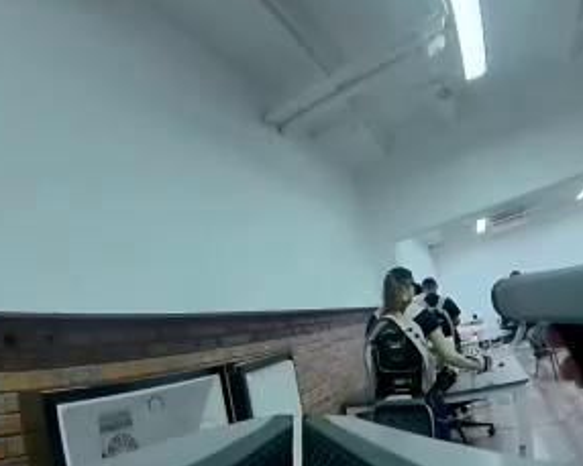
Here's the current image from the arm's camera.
The z-distance from the camera to pixel (420, 84) is 96.1 inches.
The estimated depth of the fridge at pixel (137, 416) from the camera is 25.7 inches.
Pixel (471, 167) lies at roughly 113.5 inches from the camera.
Looking through the camera, pixel (139, 51) is about 50.5 inches away.
Between pixel (104, 84) and the fridge at pixel (137, 416), the distance is 46.2 inches.
From the lens, pixel (435, 169) is about 120.8 inches away.
The photo places pixel (164, 285) at a depth of 39.2 inches.
